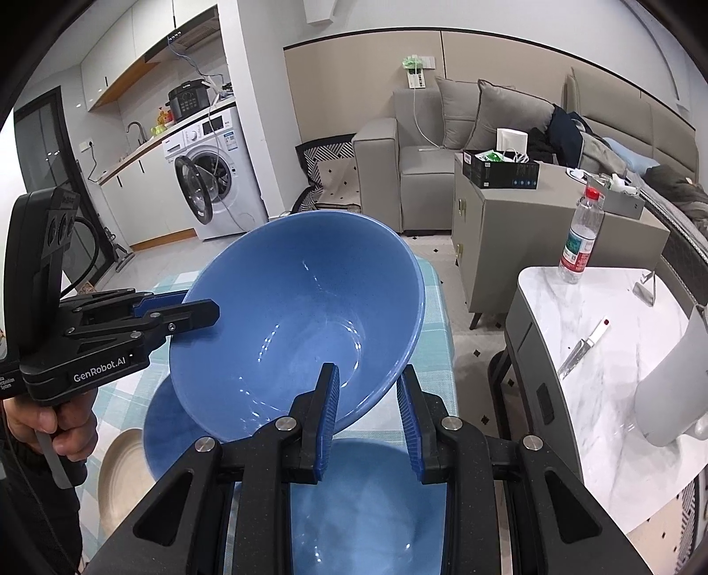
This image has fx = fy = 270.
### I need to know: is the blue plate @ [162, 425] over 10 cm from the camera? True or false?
true

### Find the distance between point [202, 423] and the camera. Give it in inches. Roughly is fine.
roughly 4 in

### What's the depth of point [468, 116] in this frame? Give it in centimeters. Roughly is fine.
roughly 116 cm

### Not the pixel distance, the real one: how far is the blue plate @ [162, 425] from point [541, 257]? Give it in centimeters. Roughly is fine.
roughly 84 cm

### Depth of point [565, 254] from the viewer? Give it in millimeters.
roughly 484 mm

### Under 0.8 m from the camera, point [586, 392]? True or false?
true

